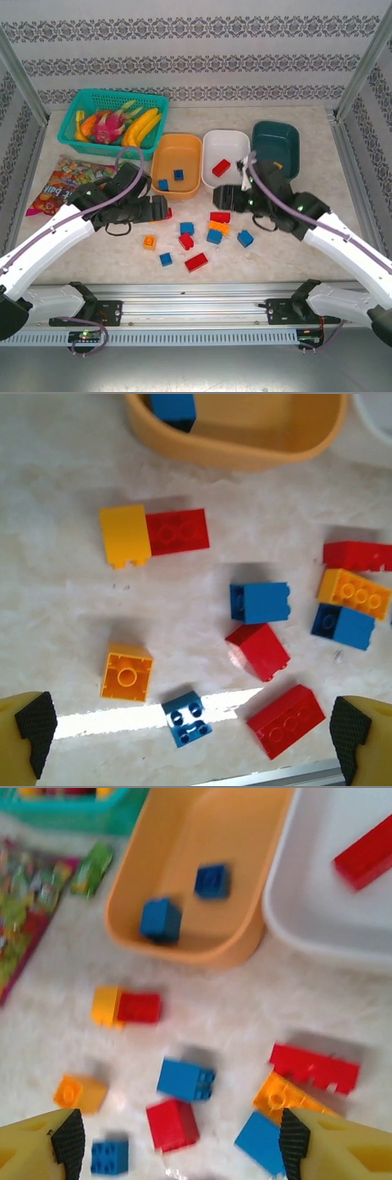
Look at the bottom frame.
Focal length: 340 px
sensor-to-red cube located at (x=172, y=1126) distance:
292 millimetres
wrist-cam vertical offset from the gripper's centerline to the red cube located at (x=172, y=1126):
down: 155 millimetres
